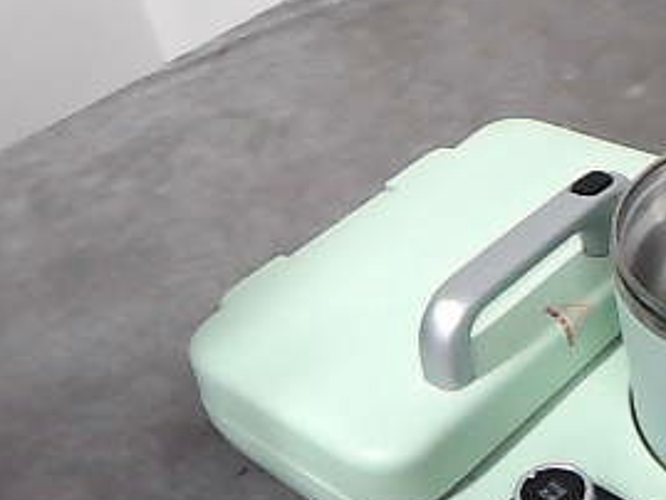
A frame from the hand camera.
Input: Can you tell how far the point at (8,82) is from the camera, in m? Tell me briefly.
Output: That's 1.706 m.
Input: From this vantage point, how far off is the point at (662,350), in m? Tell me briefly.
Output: It's roughly 0.405 m from the lens.
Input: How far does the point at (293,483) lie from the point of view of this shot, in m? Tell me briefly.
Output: Looks like 0.540 m.
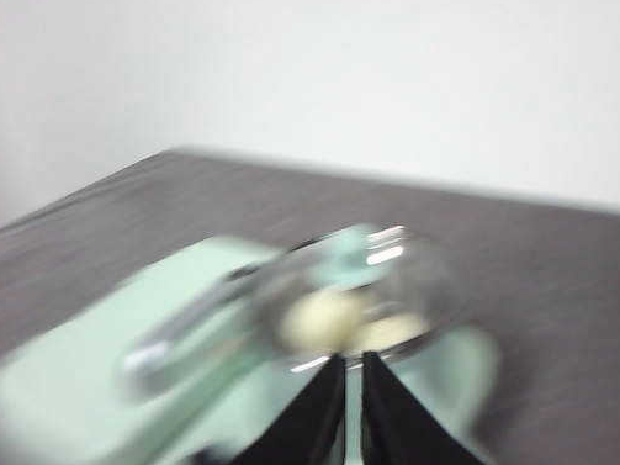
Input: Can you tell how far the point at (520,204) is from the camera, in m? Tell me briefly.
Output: That's 0.772 m.
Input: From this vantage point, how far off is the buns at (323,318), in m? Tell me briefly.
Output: It's roughly 0.416 m from the lens.
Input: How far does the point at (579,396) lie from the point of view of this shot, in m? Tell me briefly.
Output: Looks like 0.466 m.
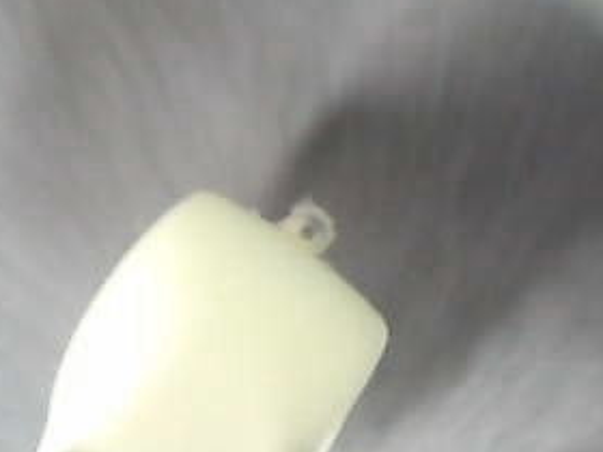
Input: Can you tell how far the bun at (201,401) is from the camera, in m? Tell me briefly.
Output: That's 0.108 m.
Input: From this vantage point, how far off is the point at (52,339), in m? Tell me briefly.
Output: It's roughly 0.179 m from the lens.
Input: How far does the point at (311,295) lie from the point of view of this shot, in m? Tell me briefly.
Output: Looks like 0.120 m.
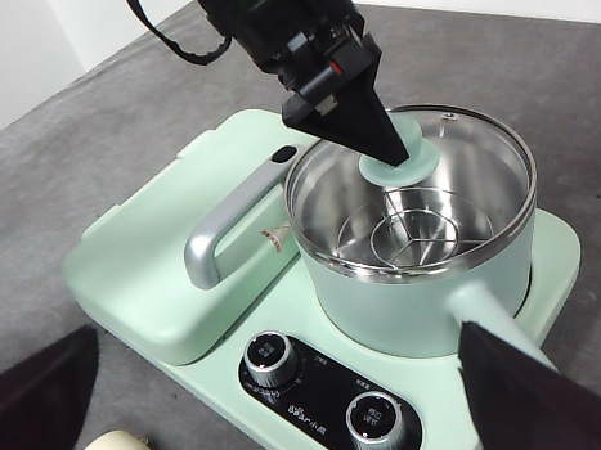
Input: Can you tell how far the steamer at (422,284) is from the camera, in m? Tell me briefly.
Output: That's 0.330 m.
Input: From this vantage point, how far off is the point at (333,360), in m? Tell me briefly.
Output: It's roughly 0.396 m from the lens.
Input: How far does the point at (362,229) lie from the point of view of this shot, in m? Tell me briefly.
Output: Looks like 0.401 m.
